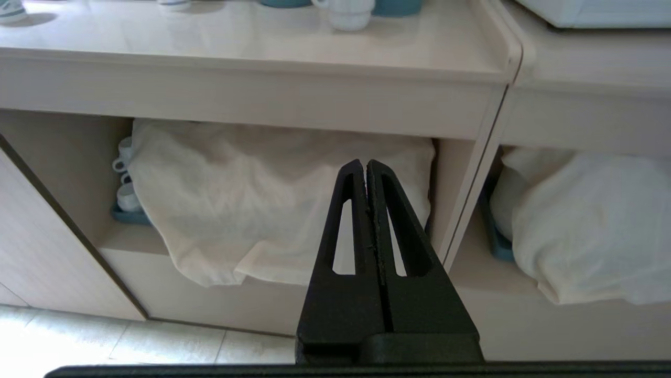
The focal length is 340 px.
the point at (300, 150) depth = 75.2 cm
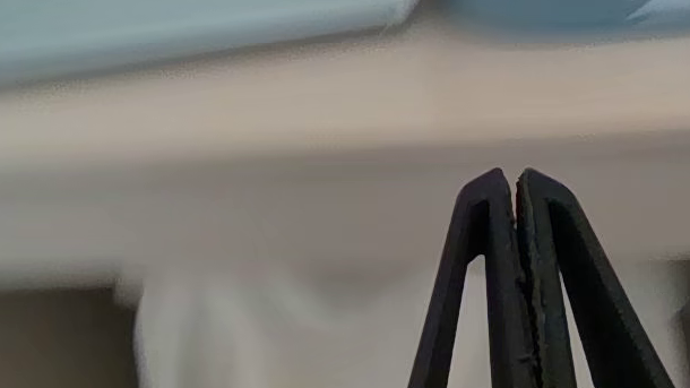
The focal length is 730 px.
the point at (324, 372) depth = 69.4 cm
